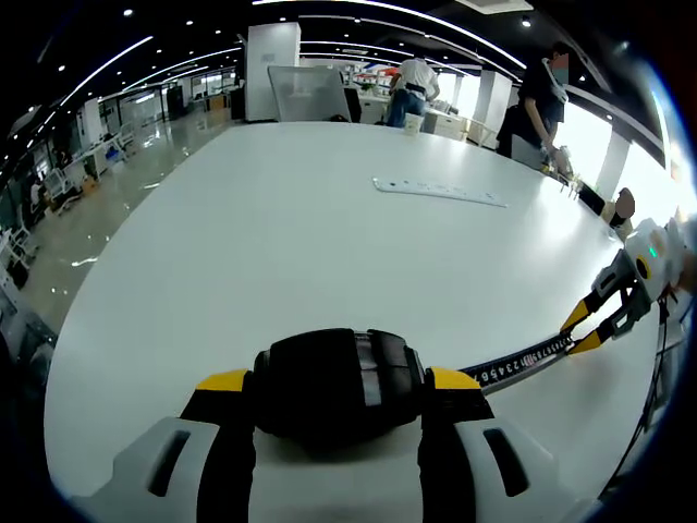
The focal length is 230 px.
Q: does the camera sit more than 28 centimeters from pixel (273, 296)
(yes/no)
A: no
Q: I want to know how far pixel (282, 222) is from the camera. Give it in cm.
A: Maybe 27.4 centimeters.
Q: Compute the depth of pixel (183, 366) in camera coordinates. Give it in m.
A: It's about 0.134 meters away.
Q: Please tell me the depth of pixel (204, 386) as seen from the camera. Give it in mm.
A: Depth: 74 millimeters.
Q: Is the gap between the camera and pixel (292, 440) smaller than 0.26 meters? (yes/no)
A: yes
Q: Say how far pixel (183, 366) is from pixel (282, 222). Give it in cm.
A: The distance is about 19.9 centimeters.
